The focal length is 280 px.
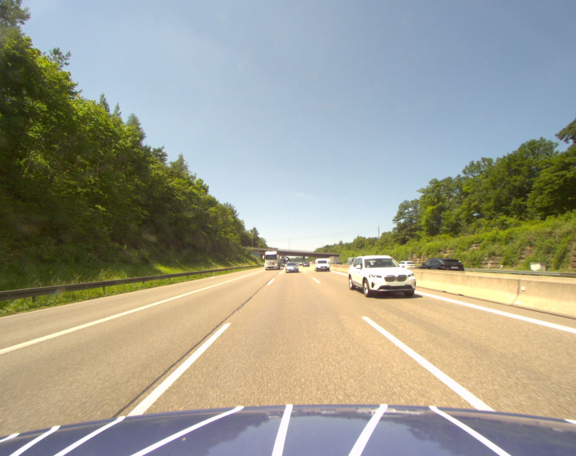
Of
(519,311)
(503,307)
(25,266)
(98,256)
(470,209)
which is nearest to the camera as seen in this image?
(519,311)

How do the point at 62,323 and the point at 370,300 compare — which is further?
the point at 370,300

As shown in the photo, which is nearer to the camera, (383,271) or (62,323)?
(62,323)

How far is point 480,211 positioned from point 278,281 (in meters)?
63.5

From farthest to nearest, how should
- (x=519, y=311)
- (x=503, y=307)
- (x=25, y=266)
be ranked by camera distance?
(x=25, y=266)
(x=503, y=307)
(x=519, y=311)

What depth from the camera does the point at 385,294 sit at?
12.4m

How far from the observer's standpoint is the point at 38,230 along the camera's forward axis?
20.0 m

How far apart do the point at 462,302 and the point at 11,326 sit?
14212mm

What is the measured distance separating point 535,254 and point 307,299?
118 feet

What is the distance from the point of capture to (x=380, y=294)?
40.8 ft

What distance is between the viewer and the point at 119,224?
31704 millimetres

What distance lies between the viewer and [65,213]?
2216 cm

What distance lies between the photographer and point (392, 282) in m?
11.8

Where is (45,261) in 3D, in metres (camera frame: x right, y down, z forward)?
(-14.01, 2.00, 16.06)

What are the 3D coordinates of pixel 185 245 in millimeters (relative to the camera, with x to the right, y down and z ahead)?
(-17182, 3238, 46724)

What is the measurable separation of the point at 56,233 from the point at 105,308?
14.2 metres

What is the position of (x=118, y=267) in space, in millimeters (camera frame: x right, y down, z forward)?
(-13160, 3148, 21434)

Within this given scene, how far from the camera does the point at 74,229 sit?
2270cm

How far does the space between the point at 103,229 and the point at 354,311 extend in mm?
29939

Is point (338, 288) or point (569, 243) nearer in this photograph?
point (338, 288)

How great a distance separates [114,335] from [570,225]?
42894 millimetres

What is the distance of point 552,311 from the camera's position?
6.65 meters

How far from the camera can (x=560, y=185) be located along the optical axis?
149ft
